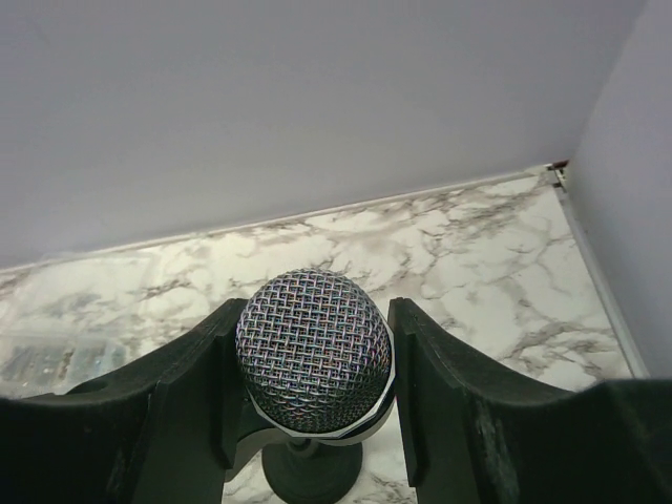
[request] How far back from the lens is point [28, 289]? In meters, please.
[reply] Looks like 0.643m.
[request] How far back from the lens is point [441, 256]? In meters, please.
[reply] Looks like 0.541m.
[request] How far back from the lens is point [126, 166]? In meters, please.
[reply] Looks like 0.502m.
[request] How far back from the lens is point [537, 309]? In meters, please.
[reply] Looks like 0.488m.
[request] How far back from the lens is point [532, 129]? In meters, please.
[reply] Looks like 0.521m.
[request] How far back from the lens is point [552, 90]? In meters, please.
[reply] Looks like 0.469m.
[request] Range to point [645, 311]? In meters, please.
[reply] The camera is 0.462m from point [645, 311].
